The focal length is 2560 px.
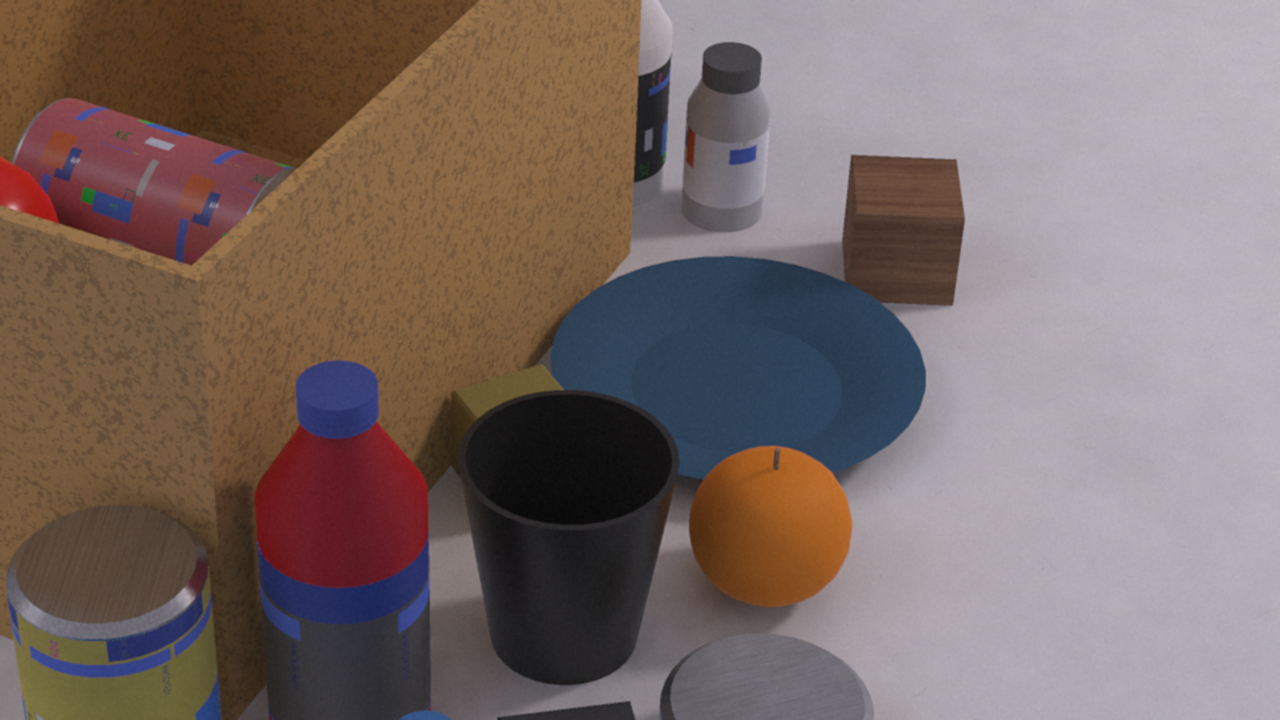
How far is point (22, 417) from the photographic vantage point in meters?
0.99

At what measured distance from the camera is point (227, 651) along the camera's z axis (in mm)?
1012

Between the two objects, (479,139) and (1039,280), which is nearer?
(479,139)

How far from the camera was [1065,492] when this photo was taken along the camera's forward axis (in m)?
1.17

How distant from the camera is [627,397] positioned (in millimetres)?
1209

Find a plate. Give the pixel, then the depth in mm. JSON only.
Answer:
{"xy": [746, 359], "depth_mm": 1239}

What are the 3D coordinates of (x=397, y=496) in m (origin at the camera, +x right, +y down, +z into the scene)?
(-0.090, 0.051, 0.950)

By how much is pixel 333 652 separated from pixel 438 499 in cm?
19.0

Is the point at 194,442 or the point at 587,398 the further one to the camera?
the point at 587,398

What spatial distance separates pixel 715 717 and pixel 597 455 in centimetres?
13.2

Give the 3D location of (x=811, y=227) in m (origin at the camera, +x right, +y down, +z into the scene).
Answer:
(0.090, -0.069, 1.340)

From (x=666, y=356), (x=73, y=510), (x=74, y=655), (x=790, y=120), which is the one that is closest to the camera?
(x=74, y=655)

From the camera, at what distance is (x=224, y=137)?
138.2cm

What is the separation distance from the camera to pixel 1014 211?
1.36m

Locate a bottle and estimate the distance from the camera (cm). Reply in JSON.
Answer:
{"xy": [726, 141], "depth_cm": 129.9}

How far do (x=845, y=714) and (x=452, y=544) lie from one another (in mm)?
213

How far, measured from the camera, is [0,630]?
1070mm

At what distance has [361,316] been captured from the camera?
3.404ft

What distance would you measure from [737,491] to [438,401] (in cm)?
15.0
